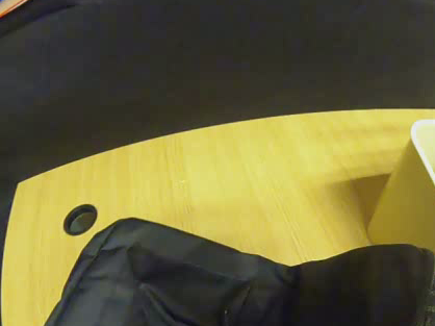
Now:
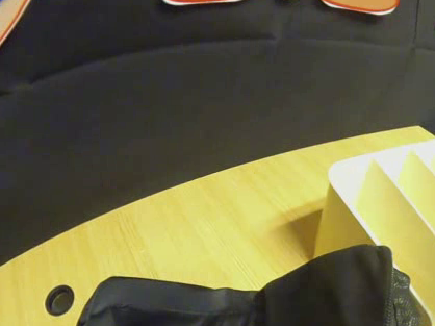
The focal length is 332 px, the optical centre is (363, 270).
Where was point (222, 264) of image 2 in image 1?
[266, 209]
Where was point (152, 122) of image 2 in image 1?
[222, 49]
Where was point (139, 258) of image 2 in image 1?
[178, 189]
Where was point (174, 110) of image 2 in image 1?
[249, 41]
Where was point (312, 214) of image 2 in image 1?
[378, 176]
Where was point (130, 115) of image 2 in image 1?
[199, 38]
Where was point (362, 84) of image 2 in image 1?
out of view
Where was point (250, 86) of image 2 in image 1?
[338, 30]
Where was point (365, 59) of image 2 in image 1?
out of view
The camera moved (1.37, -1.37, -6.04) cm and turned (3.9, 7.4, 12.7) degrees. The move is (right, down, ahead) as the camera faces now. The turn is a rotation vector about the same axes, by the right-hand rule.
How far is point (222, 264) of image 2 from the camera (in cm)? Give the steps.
Match in image 1: (266, 209)
Lens distortion: too large to triangulate
Estimated depth ≈ 48.6 cm
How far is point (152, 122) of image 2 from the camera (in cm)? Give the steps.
Match in image 1: (222, 49)
Lens distortion: too large to triangulate
Estimated depth ≈ 37.7 cm
